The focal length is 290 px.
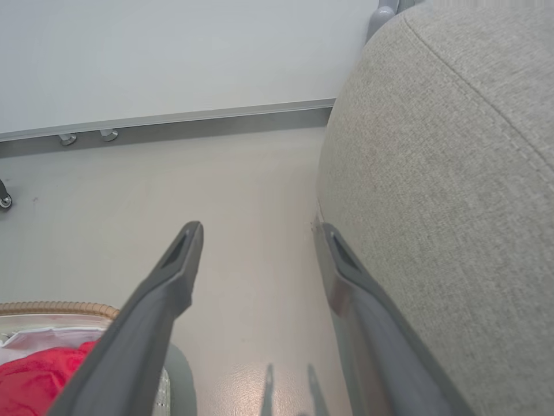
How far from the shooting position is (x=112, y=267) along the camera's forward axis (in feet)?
1.437

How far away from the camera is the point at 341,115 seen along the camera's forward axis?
0.271 m

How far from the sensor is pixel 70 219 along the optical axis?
0.494 metres

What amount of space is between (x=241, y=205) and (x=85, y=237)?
0.286m

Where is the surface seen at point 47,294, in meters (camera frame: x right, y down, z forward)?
(-0.363, 0.139, 0.409)

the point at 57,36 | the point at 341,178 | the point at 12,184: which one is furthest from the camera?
the point at 12,184

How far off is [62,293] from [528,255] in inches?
21.28

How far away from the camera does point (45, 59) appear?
43.2cm

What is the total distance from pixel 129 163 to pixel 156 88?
0.573ft

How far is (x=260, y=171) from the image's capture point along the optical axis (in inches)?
22.10

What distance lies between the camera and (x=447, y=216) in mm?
151

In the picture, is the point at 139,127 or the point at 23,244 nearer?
the point at 23,244

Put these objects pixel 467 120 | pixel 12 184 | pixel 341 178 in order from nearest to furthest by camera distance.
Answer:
1. pixel 467 120
2. pixel 341 178
3. pixel 12 184

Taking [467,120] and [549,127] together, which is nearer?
[549,127]

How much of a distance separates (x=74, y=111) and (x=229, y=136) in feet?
1.030

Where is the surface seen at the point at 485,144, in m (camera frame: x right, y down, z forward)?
(0.101, -0.031, 0.145)

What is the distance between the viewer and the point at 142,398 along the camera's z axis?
57 millimetres

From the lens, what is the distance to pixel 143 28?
0.426 metres

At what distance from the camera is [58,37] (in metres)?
0.412

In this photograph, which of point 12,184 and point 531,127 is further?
point 12,184

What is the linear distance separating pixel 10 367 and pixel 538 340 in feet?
1.356

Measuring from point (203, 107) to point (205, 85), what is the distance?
0.153ft

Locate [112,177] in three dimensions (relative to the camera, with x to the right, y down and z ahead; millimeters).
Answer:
(-342, -63, 556)
